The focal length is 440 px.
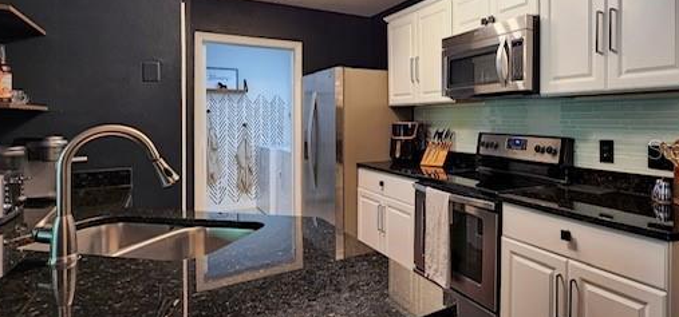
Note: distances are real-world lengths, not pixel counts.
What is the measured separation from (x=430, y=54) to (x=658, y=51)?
4.95ft

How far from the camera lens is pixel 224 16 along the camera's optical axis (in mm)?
3711

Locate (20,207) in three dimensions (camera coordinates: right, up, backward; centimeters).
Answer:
(-116, -18, -161)

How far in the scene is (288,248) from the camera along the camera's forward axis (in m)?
1.14

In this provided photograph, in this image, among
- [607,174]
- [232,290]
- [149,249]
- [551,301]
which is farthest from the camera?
[607,174]

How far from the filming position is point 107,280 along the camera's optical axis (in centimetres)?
90

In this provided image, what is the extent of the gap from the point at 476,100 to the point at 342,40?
1716 mm

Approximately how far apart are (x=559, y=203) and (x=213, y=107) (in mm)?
4762

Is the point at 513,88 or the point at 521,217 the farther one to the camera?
the point at 513,88

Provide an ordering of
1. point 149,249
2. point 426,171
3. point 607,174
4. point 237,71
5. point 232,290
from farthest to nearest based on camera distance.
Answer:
point 237,71 → point 426,171 → point 607,174 → point 149,249 → point 232,290

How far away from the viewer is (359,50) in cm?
435

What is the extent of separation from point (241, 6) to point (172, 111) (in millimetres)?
1654

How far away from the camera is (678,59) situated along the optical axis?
1.64 m

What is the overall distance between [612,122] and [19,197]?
2.60 meters

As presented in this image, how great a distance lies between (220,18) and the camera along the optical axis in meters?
3.70

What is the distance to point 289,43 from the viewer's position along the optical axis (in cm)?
398

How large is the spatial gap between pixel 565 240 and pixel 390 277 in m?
1.12

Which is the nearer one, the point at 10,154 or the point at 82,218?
the point at 82,218

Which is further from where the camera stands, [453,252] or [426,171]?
[426,171]

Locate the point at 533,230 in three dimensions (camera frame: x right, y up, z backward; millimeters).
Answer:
(829, -308, -1862)

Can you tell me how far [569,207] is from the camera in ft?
5.71

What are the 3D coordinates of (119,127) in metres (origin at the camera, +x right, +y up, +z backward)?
(-0.49, 0.07, -0.98)

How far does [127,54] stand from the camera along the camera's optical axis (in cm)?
238
